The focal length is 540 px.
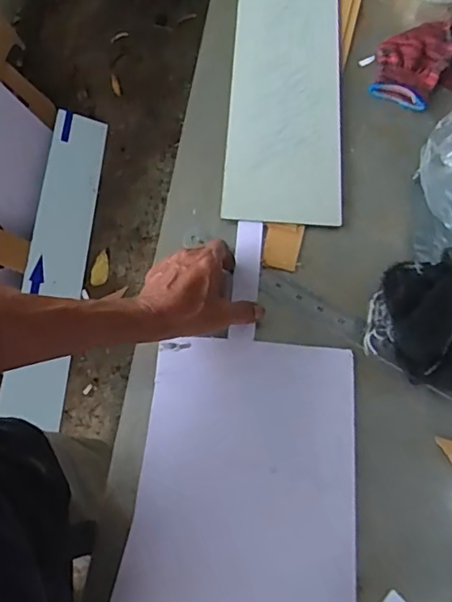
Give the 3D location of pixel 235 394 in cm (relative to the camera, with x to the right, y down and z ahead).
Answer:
(0.8, 9.5, 56.8)

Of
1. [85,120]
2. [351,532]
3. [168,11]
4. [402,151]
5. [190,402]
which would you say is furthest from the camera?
[168,11]

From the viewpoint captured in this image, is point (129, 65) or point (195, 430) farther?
point (129, 65)

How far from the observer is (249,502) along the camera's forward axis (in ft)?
1.79

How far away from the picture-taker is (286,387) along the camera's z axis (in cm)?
56.1

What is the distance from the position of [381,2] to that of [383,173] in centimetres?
30.6

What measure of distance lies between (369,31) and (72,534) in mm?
719

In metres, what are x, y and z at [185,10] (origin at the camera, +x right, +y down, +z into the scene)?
(-0.135, -0.967, 1.695)

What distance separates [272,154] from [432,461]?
37.7 cm

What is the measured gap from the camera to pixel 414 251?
609 mm

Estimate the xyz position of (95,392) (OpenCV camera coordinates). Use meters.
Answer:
(-0.320, 0.223, 1.309)

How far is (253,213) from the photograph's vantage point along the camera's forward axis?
2.050 ft

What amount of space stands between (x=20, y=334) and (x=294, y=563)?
32.5 centimetres

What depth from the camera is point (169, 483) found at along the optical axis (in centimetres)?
55.8

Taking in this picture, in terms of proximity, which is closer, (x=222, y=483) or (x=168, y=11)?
(x=222, y=483)

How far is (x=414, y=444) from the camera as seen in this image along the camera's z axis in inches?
22.13

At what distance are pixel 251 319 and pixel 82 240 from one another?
3.278ft

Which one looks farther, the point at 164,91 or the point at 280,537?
the point at 164,91

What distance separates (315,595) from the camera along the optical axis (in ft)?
1.66

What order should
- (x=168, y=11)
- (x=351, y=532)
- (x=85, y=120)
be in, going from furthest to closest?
(x=168, y=11) > (x=85, y=120) > (x=351, y=532)

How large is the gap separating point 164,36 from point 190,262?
1.43m

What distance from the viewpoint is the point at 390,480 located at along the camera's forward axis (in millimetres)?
562

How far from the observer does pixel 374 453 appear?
1.864ft
